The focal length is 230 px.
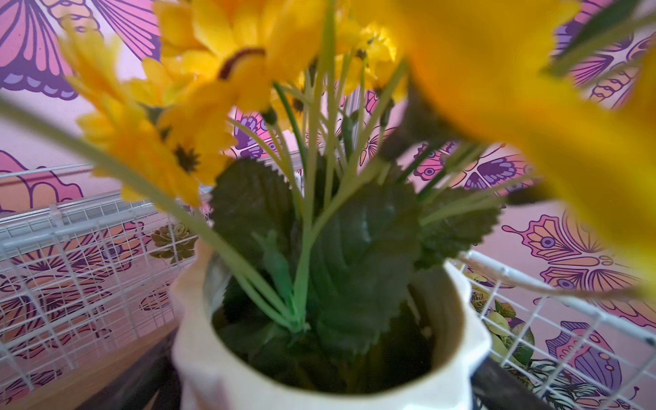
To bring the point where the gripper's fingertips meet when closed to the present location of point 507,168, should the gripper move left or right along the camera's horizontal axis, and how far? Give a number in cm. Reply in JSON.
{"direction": "right", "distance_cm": 34.7}

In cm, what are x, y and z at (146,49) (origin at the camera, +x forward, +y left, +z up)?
(28.9, 21.6, 17.9)

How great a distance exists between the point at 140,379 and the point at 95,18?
1.176 feet

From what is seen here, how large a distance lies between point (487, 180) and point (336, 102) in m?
0.49

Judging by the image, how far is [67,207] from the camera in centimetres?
24.5

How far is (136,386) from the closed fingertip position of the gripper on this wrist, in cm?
5.9

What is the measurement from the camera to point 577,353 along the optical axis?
0.42m

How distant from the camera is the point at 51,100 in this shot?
0.24 metres

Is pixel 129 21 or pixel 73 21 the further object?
pixel 129 21

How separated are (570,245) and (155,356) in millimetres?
583

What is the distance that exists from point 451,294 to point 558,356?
0.61m

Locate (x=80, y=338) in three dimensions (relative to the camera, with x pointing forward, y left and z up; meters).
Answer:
(0.299, 0.311, -0.168)

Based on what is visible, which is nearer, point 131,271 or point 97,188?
point 97,188

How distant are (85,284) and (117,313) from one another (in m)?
0.07

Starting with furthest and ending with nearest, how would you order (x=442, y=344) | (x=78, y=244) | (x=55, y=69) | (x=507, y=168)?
(x=507, y=168) → (x=78, y=244) → (x=55, y=69) → (x=442, y=344)

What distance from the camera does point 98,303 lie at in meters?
0.30

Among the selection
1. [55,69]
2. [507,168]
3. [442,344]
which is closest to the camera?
[442,344]

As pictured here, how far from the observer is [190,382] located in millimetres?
53

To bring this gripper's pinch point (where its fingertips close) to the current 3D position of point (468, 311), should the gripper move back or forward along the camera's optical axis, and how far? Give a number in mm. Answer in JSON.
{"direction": "back", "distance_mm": 23}

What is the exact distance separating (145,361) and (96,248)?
310mm

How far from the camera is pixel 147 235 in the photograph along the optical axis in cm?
31.9

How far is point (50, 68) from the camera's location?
23.6cm

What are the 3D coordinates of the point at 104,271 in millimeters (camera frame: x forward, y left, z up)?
(297, 276, -85)

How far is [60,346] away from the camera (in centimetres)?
28.6

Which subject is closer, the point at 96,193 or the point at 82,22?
the point at 82,22

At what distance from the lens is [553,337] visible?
1.446 feet

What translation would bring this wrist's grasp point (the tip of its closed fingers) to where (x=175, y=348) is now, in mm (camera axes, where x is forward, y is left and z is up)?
(-39, 35, 17)
